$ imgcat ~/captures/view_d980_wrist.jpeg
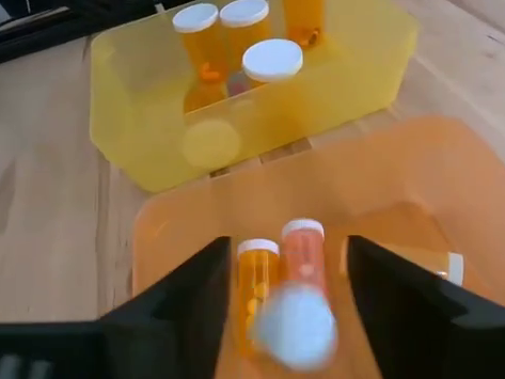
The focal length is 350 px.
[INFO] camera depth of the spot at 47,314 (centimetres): 23
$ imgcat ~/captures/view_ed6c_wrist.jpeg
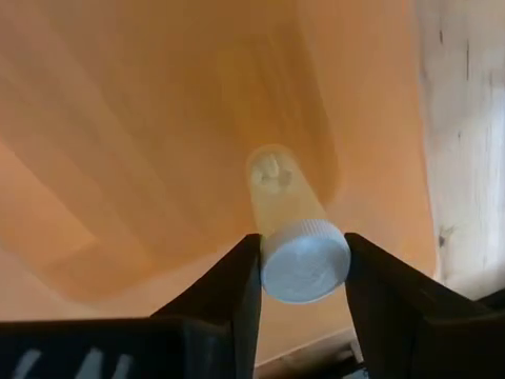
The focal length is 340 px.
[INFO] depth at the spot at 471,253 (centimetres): 23
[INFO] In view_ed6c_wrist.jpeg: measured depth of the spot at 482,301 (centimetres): 26
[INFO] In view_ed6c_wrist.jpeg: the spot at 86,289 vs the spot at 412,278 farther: spot at 86,289
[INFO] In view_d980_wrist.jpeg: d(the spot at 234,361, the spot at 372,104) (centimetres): 21
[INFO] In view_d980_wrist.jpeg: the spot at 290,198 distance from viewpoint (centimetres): 25
